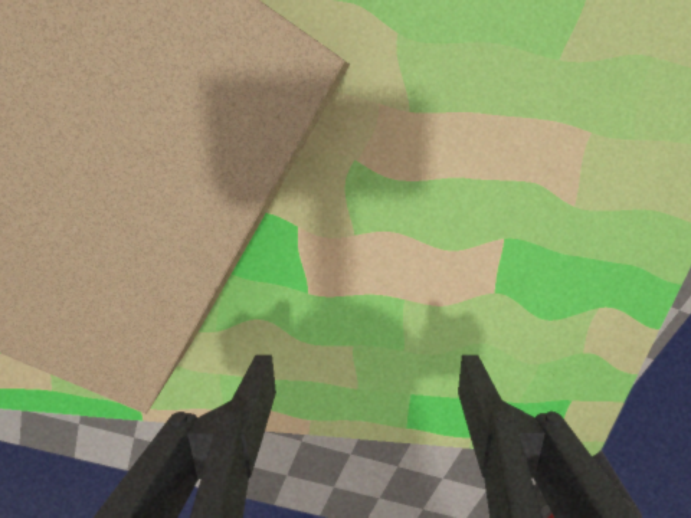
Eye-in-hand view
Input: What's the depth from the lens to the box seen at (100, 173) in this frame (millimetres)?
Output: 159
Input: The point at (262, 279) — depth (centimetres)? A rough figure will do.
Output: 24
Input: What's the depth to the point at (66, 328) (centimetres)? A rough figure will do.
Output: 19
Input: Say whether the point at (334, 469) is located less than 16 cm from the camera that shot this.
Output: No.
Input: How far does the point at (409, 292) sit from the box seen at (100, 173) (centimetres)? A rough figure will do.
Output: 16
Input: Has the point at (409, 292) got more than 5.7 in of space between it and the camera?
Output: Yes.
